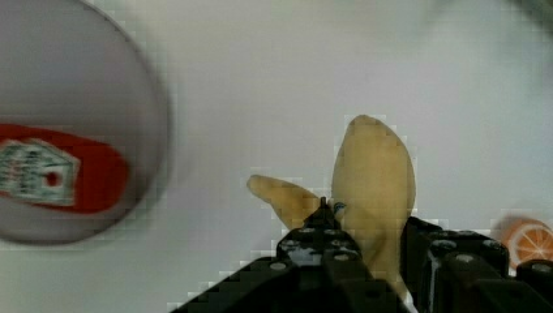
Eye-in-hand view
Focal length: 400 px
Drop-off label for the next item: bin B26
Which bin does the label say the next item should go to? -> Bin B26
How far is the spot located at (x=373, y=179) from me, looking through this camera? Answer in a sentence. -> From the lens, the spot located at (x=373, y=179) is about 6.2 inches away.
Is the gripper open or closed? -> Partly open
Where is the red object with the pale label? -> It is on the round grey plate.
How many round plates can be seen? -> One
